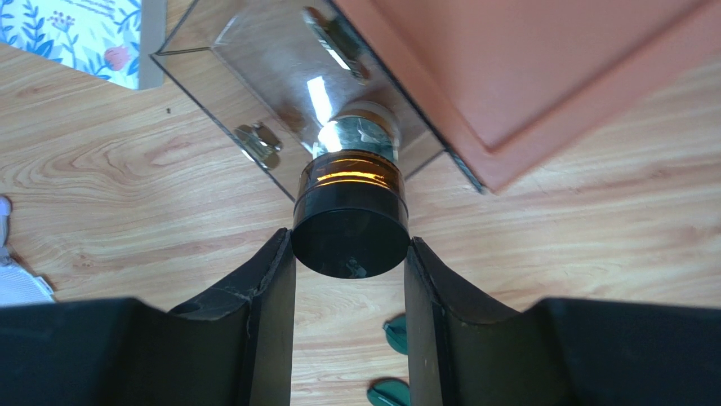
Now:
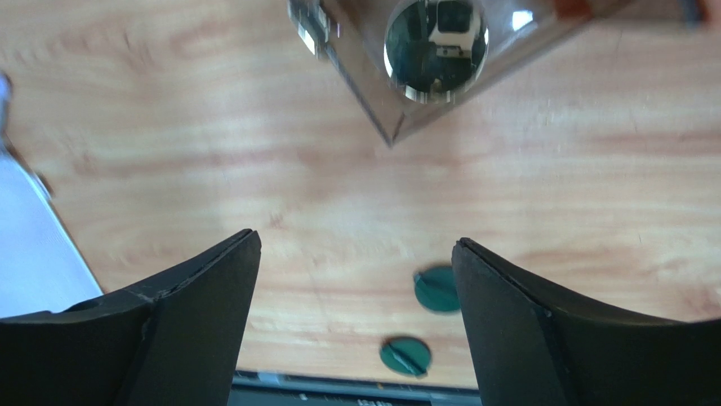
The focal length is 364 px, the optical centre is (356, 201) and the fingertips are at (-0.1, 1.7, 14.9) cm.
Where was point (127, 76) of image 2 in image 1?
[111, 187]
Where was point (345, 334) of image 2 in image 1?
[333, 381]
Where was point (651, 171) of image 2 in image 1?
[560, 217]
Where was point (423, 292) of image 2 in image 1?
[392, 338]
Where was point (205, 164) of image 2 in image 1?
[187, 250]
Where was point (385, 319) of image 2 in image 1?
[366, 364]
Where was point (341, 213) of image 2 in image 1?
[310, 279]
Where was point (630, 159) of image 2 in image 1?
[541, 211]
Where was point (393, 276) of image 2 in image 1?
[365, 327]
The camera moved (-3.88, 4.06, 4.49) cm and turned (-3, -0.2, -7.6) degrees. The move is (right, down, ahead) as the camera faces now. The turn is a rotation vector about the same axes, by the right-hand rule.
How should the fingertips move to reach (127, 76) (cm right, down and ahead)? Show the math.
Match in image 1: (111, 187)
Lens distortion: small
Without the rotation = (111, 187) rotated by (3, 0.2, 7.6) degrees = (117, 136)
Disparity in y = 136 - 76 = 60 px
Pixels from centre = 136 - 201 = -65 px
Depth = (focal length · move down - pixels from centre · move ahead) / disparity = (364 · 4.06 - (-65) · 4.49) / 60 = (1477.84 - (-291.85)) / 60 = 1769.69 / 60 = 29.5 cm
Right of the camera ≈ -18.8 cm
Down from the camera ≈ -10.2 cm
Offset = (right, down, depth) - fingertips = (-18.8, -10.2, 29.5) - (-0.1, 1.7, 14.9) = (-18.7, -11.9, 14.6) cm
Would closing now pinch that exact spot? no
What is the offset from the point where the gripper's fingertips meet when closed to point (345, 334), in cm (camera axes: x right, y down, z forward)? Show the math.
Match in image 1: (333, 381)
Lens distortion: small
Without the rotation = (333, 381) rotated by (3, 0.2, 7.6) degrees = (313, 353)
Disparity in x = 313 - 345 = -32 px
Pixels from centre = 313 - 356 = -43 px
Depth = (focal length · move right - pixels from centre · move ahead) / disparity = (364 · (-3.88) - (-43) · 4.49) / (-32) = (-1412.32 - (-193.07)) / (-32) = -1219.25 / (-32) = 38.1 cm
Right of the camera = (x - centre x) · depth / focal length = (345 - 356) · 38.1 / 364 = -1.2 cm
Down from the camera = (y - centre y) · depth / focal length = (334 - 201) · 38.1 / 364 = 13.9 cm
Offset = (right, down, depth) - fingertips = (-1.2, 13.9, 38.1) - (-0.1, 1.7, 14.9) = (-1.1, 12.2, 23.2) cm
Would closing now pinch that exact spot? no
